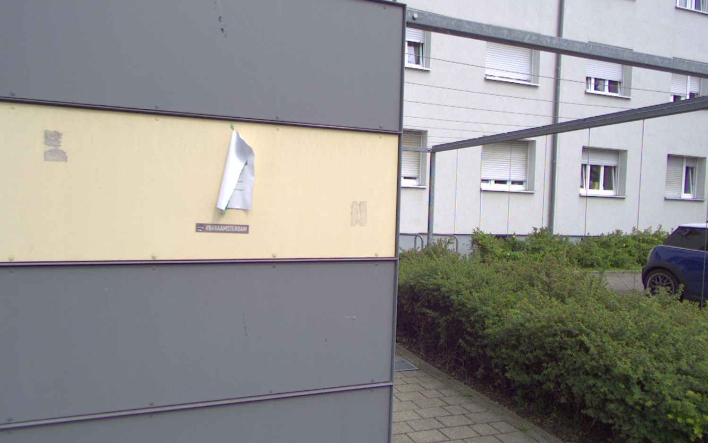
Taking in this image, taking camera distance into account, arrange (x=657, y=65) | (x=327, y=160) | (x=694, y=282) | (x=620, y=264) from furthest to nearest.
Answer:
(x=620, y=264) > (x=694, y=282) > (x=657, y=65) > (x=327, y=160)

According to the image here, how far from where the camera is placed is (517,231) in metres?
13.1

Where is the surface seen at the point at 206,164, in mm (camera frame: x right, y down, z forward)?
(-592, -217, 1817)

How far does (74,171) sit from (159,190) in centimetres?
28

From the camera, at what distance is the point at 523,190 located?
1304cm

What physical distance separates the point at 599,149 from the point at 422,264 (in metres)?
11.8

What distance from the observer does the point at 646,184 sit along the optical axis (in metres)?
14.9

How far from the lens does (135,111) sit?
1602 millimetres

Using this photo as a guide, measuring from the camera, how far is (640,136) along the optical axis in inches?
577

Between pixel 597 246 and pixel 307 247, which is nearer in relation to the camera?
pixel 307 247

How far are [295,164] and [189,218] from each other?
49cm

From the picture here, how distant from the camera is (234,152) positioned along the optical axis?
206 cm

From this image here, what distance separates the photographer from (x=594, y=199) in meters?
14.1

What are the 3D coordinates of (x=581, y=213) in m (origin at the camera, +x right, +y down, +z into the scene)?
(6.54, -0.22, 13.95)

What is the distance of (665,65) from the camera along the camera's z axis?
2771mm

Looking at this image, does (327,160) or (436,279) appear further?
(436,279)

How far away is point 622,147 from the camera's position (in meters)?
14.4

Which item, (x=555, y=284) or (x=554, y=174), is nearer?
(x=555, y=284)

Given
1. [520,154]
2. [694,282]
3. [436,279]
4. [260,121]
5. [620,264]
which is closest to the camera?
[260,121]

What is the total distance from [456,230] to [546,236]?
7.26 feet

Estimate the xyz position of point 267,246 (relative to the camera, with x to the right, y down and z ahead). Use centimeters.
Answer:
(-35, 10, 186)

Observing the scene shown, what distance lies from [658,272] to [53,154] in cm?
932

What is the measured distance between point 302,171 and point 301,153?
0.25 ft
